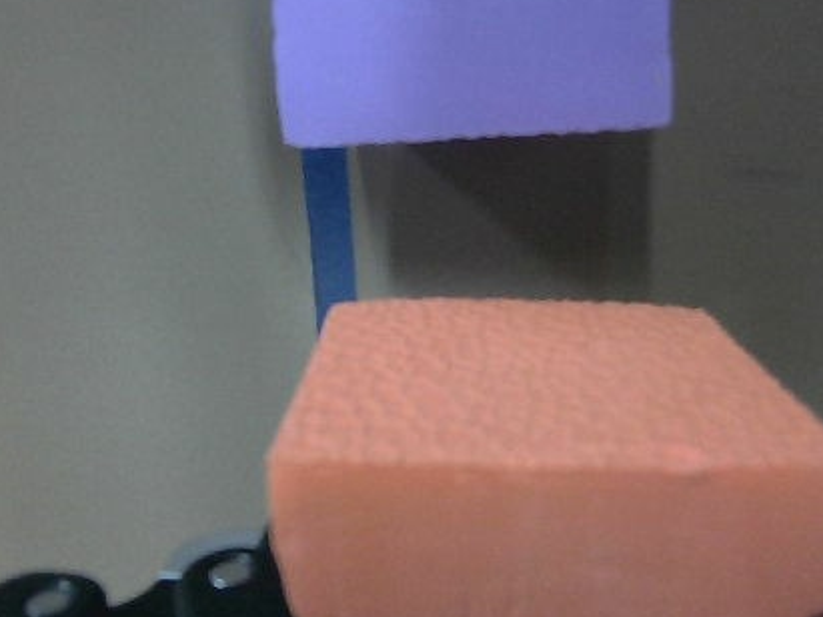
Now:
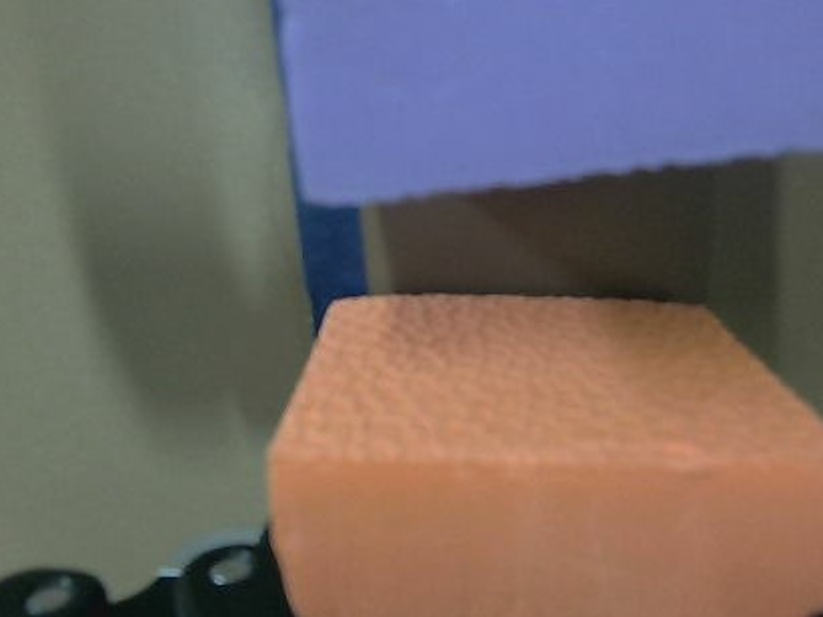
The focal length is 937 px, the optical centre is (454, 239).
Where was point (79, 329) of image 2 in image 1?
[146, 235]
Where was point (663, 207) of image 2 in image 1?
[566, 173]
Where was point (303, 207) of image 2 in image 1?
[308, 157]
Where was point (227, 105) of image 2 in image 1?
[258, 81]
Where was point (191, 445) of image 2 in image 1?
[220, 325]
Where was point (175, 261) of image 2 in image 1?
[216, 190]
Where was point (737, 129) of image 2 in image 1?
[540, 115]
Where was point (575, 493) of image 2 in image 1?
moved
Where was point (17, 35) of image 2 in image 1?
[116, 24]
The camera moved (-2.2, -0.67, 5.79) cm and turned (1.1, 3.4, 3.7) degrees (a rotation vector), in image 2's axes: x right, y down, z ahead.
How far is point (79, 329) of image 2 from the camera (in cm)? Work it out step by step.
In image 1: (146, 235)
Lens distortion: small
Corrected for the turn = (146, 235) rotated by (-1.1, -3.4, -3.7) degrees = (84, 275)
Parallax in y = 275 - 329 = -54 px
Pixels from centre = 275 - 239 = 36 px
Depth = (focal length · move down - pixels from centre · move ahead) / parallax = (937 · (-0.67) - 36 · 5.79) / (-54) = (-627.79 - 208.44) / (-54) = -836.23 / (-54) = 15.5 cm
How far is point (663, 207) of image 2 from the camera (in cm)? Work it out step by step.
In image 1: (566, 173)
Lens distortion: small
Corrected for the turn = (566, 173) rotated by (-1.1, -3.4, -3.7) degrees = (506, 186)
Parallax in x = 506 - 663 = -157 px
Pixels from centre = 506 - 454 = 52 px
Depth = (focal length · move right - pixels from centre · move ahead) / parallax = (937 · (-2.2) - 52 · 5.79) / (-157) = (-2061.4 - 301.08) / (-157) = -2362.48 / (-157) = 15.0 cm
